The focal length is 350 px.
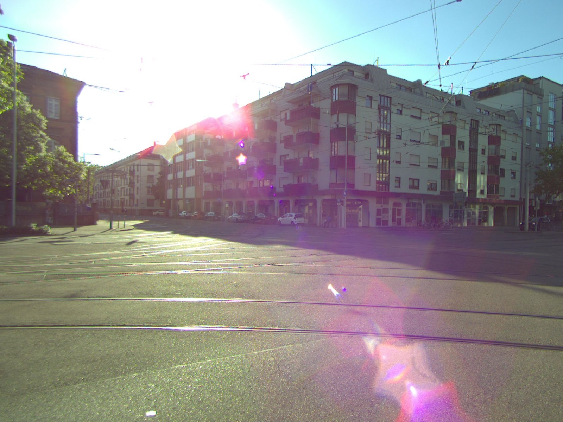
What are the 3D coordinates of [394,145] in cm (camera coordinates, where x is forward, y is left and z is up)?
(4041, -1334, 743)

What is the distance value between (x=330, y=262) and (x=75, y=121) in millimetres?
36529

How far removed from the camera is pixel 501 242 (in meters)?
17.9

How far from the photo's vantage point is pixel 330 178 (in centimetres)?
3641

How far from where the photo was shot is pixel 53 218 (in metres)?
28.1

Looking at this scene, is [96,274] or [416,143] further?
[416,143]

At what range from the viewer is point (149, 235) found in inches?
686

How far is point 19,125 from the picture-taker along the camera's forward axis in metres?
25.8

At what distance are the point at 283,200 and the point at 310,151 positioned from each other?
13269 millimetres

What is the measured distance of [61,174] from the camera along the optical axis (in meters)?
26.5

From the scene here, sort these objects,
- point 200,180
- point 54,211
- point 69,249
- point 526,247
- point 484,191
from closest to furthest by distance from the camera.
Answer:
1. point 69,249
2. point 526,247
3. point 54,211
4. point 484,191
5. point 200,180

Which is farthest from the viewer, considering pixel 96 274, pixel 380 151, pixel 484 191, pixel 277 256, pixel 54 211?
pixel 484 191

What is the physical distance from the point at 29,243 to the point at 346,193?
94.5ft

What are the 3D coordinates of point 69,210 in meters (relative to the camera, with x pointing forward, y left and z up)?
(29.59, 17.81, 0.01)

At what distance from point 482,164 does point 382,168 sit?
1960 centimetres

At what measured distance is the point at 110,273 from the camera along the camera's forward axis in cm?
812

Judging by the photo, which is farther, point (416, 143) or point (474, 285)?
point (416, 143)

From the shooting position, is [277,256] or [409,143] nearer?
[277,256]

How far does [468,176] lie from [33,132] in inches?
1983

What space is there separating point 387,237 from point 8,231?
2067 cm

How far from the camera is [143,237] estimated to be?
16133 millimetres

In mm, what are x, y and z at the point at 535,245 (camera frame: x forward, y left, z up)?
(16591, -12398, -1639)

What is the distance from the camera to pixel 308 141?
3941 cm
